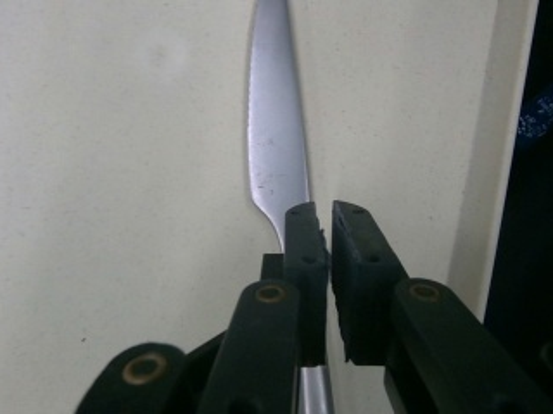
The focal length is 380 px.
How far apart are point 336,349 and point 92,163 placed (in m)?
0.114

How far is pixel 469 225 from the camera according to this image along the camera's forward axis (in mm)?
129

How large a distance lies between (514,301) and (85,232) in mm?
176

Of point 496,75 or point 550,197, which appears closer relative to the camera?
point 496,75

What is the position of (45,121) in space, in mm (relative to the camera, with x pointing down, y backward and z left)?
(-33, -150, 90)

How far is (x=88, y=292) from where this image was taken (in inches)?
5.57

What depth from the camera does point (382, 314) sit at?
0.077 metres

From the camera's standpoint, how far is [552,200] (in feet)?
0.527

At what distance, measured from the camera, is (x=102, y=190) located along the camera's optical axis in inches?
5.70

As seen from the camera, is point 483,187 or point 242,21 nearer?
point 483,187

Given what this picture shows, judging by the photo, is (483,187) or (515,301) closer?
(483,187)

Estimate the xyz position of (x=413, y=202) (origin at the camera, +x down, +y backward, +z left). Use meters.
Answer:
(-0.002, -0.136, -0.051)

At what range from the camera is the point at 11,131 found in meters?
0.150

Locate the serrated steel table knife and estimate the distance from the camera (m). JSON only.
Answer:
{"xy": [273, 121], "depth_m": 0.143}

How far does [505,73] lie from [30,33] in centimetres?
18.6

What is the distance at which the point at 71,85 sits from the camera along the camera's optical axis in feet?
0.496

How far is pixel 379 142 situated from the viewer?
0.456 ft

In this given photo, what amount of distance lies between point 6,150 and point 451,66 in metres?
0.175
